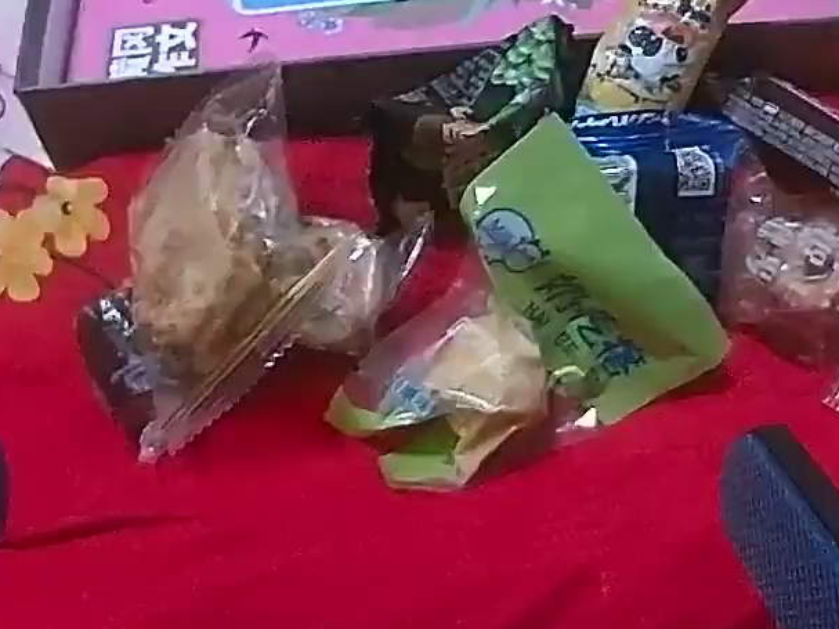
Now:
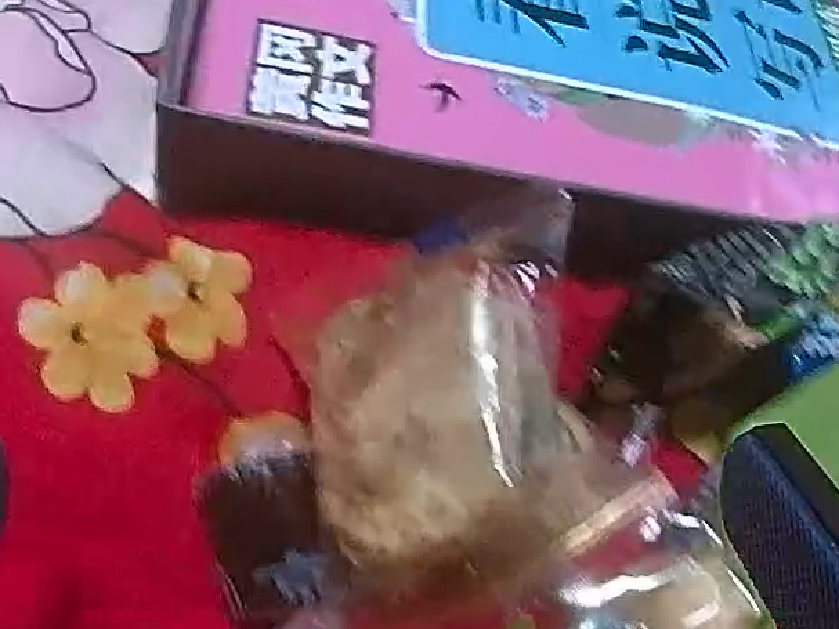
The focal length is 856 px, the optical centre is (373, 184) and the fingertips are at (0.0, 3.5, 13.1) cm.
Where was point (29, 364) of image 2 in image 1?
out of view
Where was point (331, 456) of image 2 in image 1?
[138, 276]
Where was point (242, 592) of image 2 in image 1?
[108, 397]
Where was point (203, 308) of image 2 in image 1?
[75, 218]
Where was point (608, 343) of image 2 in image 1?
[373, 171]
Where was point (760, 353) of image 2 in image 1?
[485, 139]
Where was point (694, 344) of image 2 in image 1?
[428, 149]
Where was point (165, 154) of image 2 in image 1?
[40, 125]
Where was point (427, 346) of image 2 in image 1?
[175, 181]
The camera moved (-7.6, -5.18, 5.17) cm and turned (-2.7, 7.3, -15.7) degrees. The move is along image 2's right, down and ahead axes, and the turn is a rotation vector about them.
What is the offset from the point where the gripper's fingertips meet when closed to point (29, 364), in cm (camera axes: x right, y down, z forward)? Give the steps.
Match in image 1: out of view, so can't triangulate
Depth: about 15.0 cm
Right of the camera: about -6.5 cm
Down from the camera: about 3.4 cm
From the fingertips = (right, down, depth) - fingertips = (-6.5, 3.4, 15.0) - (0.0, 3.5, 13.1) = (-6.5, -0.1, 1.9) cm
Between the fingers? no
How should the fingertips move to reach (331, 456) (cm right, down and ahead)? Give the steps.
Match in image 1: (138, 276)
Lens distortion: small
Without the rotation = (138, 276) rotated by (2.7, -7.3, 15.7) degrees = (6, 154)
Parallax in x = 6 - 331 = -325 px
Pixels from centre = 6 - 373 = -367 px
Depth = (focal length * move right - pixels from centre * move ahead) / parallax = (856 * (-7.6) - (-367) * 5.17) / (-325) = (-6505.6 - (-1897.39)) / (-325) = -4608.21 / (-325) = 14.2 cm
Right of the camera: about -0.7 cm
Down from the camera: about 4.7 cm
From the fingertips = (right, down, depth) - fingertips = (-0.7, 4.7, 14.2) - (0.0, 3.5, 13.1) = (-0.7, 1.2, 1.1) cm
Between the fingers? maybe
